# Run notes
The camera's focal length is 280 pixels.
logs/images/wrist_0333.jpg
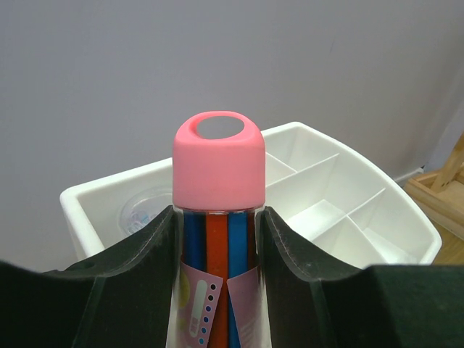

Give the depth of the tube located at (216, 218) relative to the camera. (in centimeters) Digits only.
11.8
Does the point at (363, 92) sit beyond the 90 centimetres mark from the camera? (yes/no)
no
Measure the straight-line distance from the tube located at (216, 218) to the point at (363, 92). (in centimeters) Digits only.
46.5
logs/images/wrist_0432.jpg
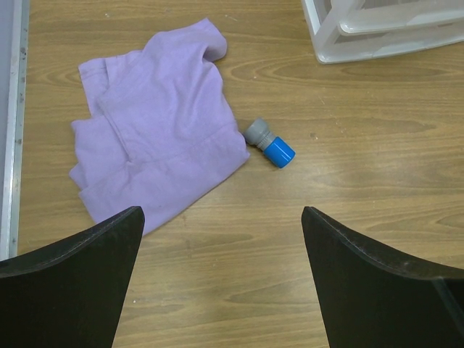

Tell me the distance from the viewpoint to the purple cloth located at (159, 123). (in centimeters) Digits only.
32.4
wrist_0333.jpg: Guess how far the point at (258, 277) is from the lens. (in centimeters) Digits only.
12.6
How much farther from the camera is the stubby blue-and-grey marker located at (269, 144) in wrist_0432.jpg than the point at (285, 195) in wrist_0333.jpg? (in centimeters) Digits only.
10.4
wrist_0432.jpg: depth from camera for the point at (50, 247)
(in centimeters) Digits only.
9.2
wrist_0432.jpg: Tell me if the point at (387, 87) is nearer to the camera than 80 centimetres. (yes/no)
yes
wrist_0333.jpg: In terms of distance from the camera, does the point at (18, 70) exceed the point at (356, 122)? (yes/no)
no
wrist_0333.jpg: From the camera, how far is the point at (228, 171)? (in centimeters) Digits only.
11.8
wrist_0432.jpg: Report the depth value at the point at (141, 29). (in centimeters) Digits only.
36.9
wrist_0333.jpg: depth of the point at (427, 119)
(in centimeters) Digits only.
68.0
